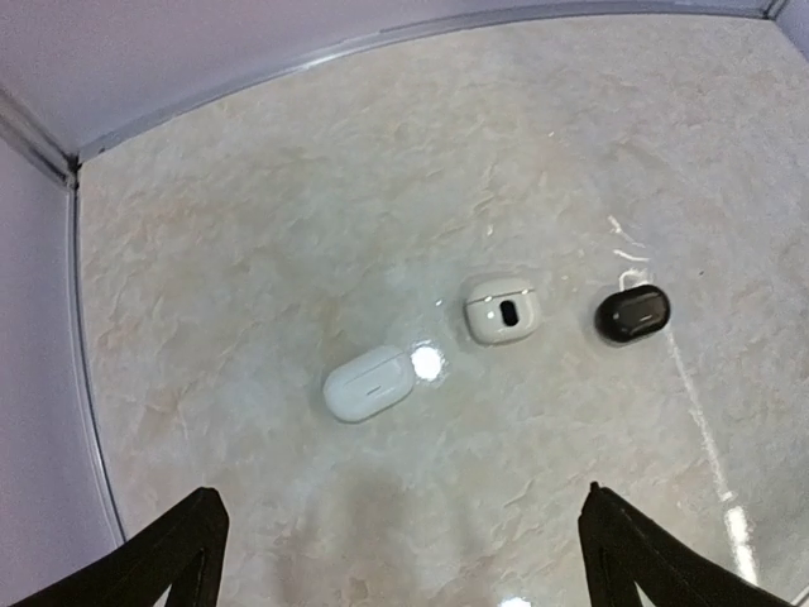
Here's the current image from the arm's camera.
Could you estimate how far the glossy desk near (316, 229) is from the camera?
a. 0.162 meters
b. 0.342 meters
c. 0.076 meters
b

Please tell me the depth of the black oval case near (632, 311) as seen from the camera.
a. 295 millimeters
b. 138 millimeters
a

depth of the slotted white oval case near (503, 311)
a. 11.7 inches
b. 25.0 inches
a

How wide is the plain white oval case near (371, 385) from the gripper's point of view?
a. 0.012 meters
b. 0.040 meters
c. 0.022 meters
b

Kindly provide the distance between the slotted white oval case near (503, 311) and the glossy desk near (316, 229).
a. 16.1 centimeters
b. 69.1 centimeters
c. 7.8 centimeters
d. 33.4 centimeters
a

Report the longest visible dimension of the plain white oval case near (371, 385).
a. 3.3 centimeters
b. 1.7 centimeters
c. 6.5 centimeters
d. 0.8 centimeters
c

